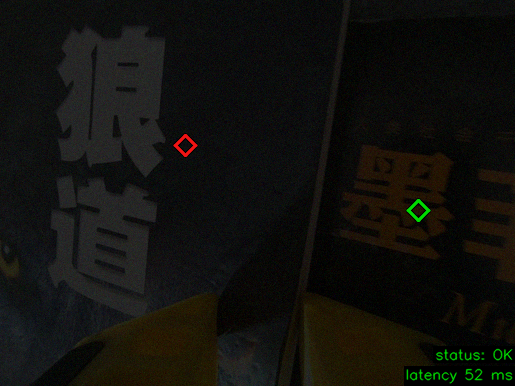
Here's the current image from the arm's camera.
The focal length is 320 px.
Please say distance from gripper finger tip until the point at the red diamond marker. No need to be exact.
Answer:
2 inches
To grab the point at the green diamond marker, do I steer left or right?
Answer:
right
